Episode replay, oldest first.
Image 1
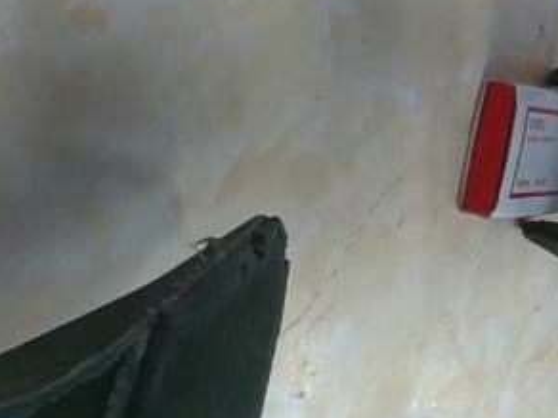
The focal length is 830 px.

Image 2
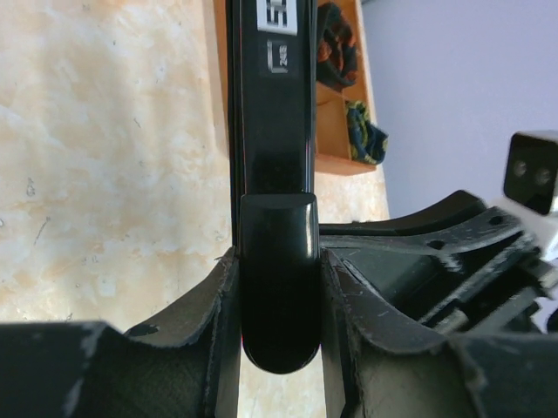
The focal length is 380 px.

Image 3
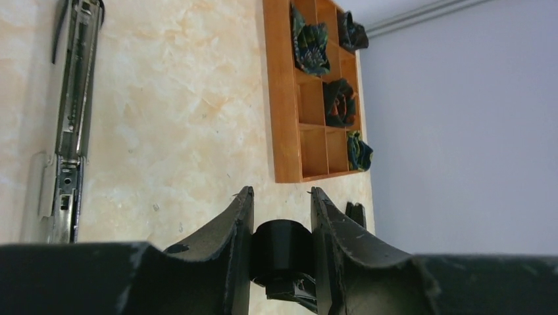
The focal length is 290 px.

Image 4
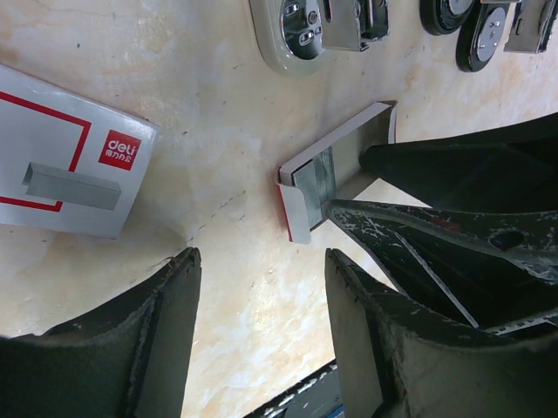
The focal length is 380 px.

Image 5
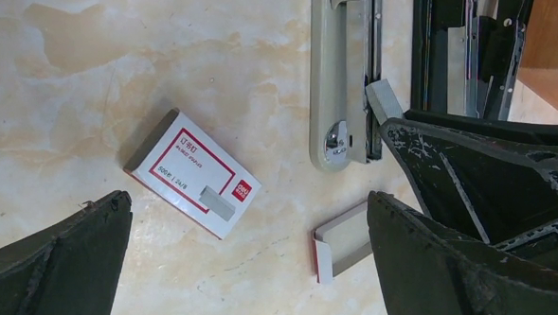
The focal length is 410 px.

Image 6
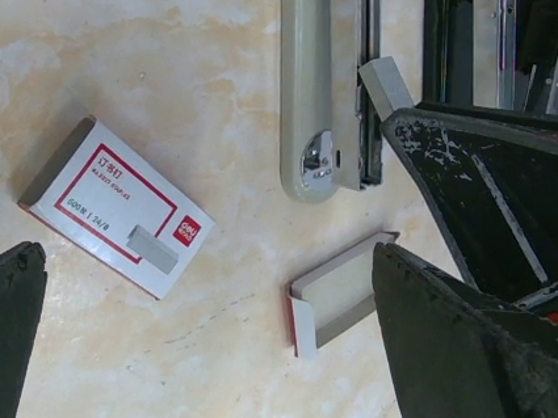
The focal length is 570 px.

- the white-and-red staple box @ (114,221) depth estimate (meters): 0.197
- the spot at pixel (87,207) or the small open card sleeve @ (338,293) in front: spot at pixel (87,207)
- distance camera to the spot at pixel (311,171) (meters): 0.265
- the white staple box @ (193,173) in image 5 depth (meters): 0.203
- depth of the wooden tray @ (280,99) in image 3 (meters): 0.439
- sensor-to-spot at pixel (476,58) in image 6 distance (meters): 0.300
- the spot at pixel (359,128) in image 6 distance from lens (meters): 0.244
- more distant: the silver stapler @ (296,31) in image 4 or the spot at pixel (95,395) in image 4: silver stapler @ (296,31) in image 4
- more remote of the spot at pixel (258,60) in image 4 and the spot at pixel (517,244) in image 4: spot at pixel (258,60) in image 4
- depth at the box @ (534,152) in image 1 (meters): 0.230
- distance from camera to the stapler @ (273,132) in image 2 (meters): 0.125
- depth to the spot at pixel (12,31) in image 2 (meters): 0.220
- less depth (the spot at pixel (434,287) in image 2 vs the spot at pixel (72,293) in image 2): spot at pixel (434,287) in image 2
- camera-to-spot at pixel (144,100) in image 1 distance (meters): 0.152
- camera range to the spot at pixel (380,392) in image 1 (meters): 0.228
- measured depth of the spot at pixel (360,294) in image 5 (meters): 0.332
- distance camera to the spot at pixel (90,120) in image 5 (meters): 0.179
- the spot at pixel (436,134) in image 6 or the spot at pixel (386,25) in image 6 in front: spot at pixel (436,134) in image 6
